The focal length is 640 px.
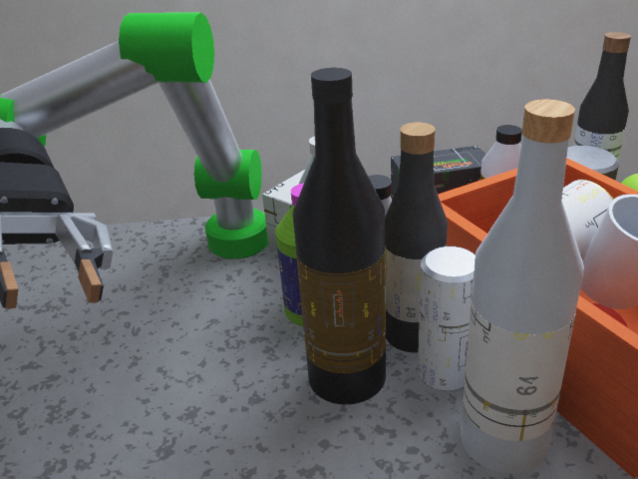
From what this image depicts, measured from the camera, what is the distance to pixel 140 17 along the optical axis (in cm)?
57.7

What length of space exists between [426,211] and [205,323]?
11.27 inches

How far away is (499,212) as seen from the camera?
2.347 ft

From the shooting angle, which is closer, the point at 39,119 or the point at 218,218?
the point at 39,119

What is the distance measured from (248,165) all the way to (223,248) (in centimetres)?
11.5

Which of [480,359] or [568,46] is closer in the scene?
[480,359]

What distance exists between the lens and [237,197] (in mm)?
776

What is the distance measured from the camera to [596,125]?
791 millimetres

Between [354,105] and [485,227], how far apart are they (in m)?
0.53

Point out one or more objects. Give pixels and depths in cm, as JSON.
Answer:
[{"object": "mug", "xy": [632, 258], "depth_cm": 54.2}, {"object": "bottle", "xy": [411, 234], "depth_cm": 57.1}, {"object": "can", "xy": [445, 316], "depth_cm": 54.6}]

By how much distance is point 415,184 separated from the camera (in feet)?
1.83

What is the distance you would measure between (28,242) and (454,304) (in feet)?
1.13

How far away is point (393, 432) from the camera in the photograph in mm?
561

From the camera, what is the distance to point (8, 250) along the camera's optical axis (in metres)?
0.86

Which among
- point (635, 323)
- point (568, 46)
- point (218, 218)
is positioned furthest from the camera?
point (568, 46)

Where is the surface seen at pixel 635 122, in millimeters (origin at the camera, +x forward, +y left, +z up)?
(1217, -622, 230)

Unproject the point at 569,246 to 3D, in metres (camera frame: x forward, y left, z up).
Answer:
(0.419, -0.168, -0.005)

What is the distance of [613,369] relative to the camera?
487mm
